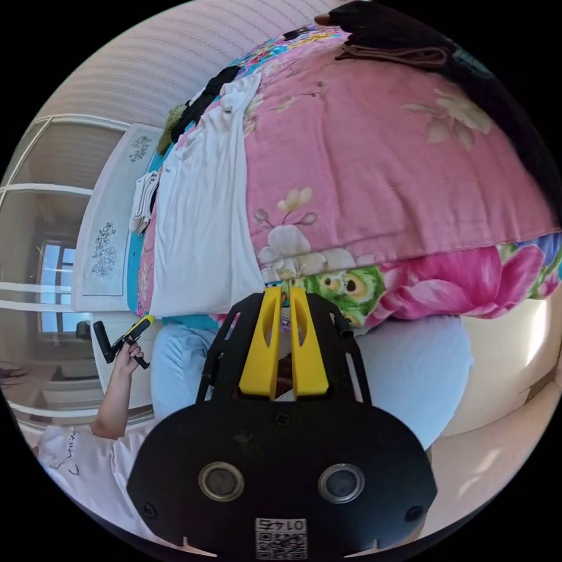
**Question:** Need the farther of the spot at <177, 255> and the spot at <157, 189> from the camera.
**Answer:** The spot at <157, 189>

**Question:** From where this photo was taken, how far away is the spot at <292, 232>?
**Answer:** 19.5 cm

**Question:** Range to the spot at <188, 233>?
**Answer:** 35.6 cm

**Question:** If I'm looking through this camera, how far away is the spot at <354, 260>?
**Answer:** 16.7 cm

